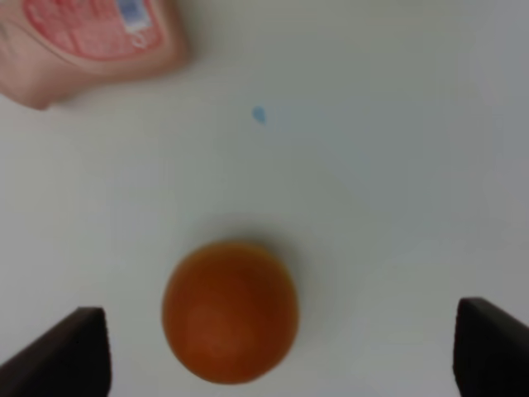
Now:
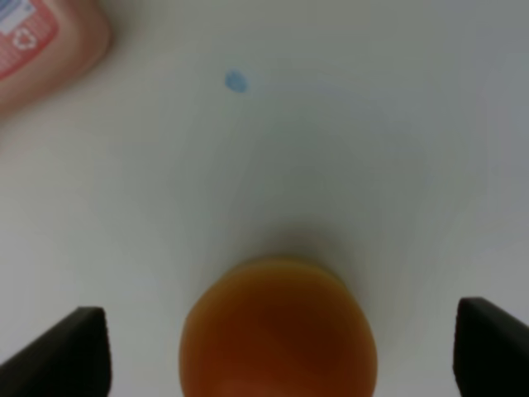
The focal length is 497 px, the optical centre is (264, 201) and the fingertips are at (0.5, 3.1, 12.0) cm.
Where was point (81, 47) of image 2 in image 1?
[171, 57]
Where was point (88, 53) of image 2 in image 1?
[173, 63]
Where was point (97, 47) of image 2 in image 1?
[180, 61]
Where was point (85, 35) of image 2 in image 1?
[176, 52]
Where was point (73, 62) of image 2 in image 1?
[163, 65]
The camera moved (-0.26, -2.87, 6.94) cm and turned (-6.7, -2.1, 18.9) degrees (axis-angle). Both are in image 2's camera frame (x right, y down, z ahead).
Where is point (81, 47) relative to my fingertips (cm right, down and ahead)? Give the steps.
Same point in image 1: (171, 57)
Lens distortion: small
With the camera's turn undone = (171, 57) rotated by (6.7, 2.1, -18.9) degrees = (134, 31)
Disparity in x = 134 - 81 = 53 px
Pixels from centre = 134 - 264 = -130 px
Depth = (focal length * move right - pixels from centre * move ahead) / disparity = (497 * (-0.26) - (-130) * 6.94) / 53 = (-129.22 - (-902.2)) / 53 = 772.98 / 53 = 14.6 cm
Right of the camera = (x - centre x) * depth / focal length = (81 - 264) * 14.6 / 497 = -5.4 cm
Down from the camera = (y - centre y) * depth / focal length = (47 - 201) * 14.6 / 497 = -4.5 cm
From the fingertips = (right, down, depth) - fingertips = (-5.4, -4.5, 14.6) - (0.5, 3.1, 12.0) = (-5.9, -7.6, 2.6) cm
Is that point where the fingertips would close? no
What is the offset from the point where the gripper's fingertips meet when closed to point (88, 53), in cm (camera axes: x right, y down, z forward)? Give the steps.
Same point in image 1: (173, 63)
Lens distortion: small
With the camera's turn undone = (173, 63) rotated by (6.7, 2.1, -18.9) degrees = (138, 36)
Disparity in x = 138 - 88 = 50 px
Pixels from centre = 138 - 264 = -126 px
Depth = (focal length * move right - pixels from centre * move ahead) / disparity = (497 * (-0.26) - (-126) * 6.94) / 50 = (-129.22 - (-874.44)) / 50 = 745.22 / 50 = 14.9 cm
Right of the camera = (x - centre x) * depth / focal length = (88 - 264) * 14.9 / 497 = -5.3 cm
Down from the camera = (y - centre y) * depth / focal length = (53 - 201) * 14.9 / 497 = -4.4 cm
From the fingertips = (right, down, depth) - fingertips = (-5.3, -4.4, 14.9) - (0.5, 3.1, 12.0) = (-5.8, -7.5, 2.9) cm
Is that point where the fingertips would close? no
